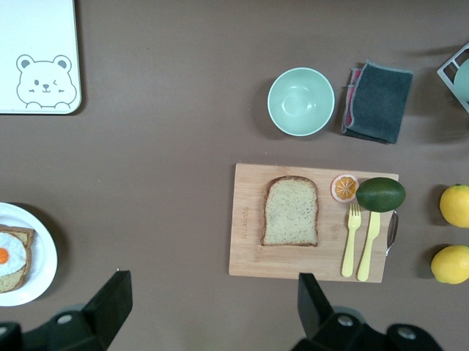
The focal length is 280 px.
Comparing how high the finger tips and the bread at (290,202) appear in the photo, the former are lower.
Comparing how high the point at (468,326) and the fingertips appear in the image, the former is lower.
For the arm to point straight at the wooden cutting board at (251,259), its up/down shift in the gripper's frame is 6 in down.
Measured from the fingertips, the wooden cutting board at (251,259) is 18 in away.
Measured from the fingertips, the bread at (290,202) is 17 in away.
